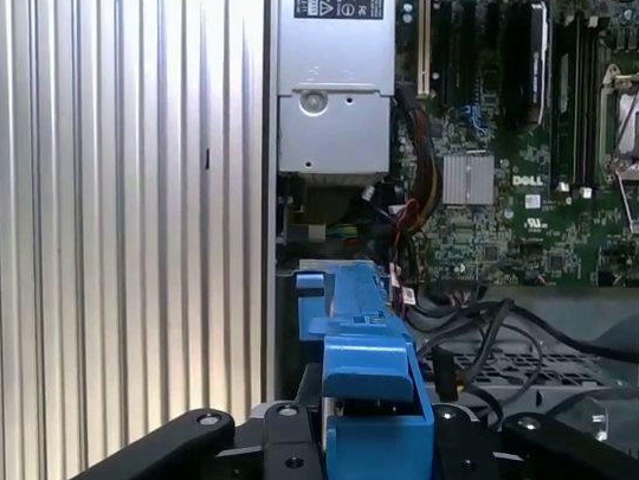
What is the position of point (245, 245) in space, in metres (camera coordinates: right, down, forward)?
(-0.069, 0.005, 0.438)

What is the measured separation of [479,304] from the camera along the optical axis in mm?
413

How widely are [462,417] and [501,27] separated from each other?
1.258 feet

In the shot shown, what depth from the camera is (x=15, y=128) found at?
433 millimetres

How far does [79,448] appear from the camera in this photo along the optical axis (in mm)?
440

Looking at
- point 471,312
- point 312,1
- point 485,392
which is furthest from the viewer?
point 471,312

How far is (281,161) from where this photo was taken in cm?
26.4

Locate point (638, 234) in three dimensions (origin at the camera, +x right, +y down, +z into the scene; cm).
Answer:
(28.1, -0.5, 40.9)

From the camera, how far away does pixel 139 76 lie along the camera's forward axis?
0.429 metres

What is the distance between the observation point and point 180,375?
0.439m

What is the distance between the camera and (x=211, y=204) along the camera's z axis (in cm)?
43.7

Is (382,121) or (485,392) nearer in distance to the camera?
(382,121)

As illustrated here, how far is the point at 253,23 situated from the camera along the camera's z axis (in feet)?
1.408

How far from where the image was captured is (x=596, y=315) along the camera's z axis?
1.394 ft

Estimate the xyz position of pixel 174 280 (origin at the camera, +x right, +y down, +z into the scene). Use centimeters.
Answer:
(-13.5, 3.8, 43.7)

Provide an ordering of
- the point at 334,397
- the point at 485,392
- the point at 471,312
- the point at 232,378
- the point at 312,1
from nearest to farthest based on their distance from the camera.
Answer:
1. the point at 334,397
2. the point at 312,1
3. the point at 485,392
4. the point at 471,312
5. the point at 232,378

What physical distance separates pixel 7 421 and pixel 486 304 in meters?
0.461

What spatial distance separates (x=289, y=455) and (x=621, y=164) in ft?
1.391

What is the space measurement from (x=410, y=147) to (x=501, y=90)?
94 millimetres

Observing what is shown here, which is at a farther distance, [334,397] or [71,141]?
[71,141]

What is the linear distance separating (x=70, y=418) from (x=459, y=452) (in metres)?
0.447

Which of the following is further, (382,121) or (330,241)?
(330,241)

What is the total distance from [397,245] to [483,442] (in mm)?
255
